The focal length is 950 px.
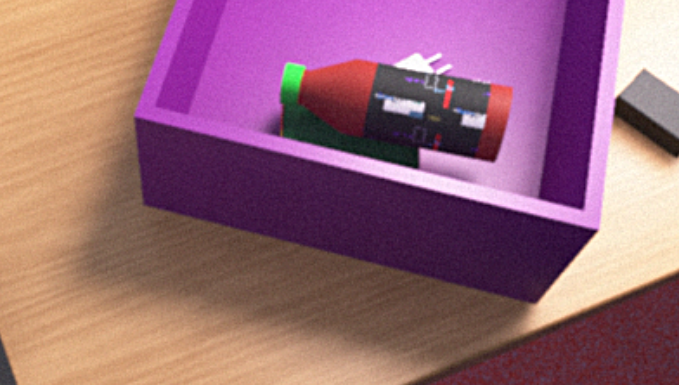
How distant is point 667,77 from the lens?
83.0 cm

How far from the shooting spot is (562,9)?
0.849 m

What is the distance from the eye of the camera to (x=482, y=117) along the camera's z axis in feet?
2.209

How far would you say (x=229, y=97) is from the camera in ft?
2.497

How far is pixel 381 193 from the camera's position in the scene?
62.3 cm

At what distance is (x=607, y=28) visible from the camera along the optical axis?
0.688m

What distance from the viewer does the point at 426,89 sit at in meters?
0.678

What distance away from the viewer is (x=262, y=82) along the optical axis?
0.773m

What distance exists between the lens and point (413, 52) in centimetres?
80.6
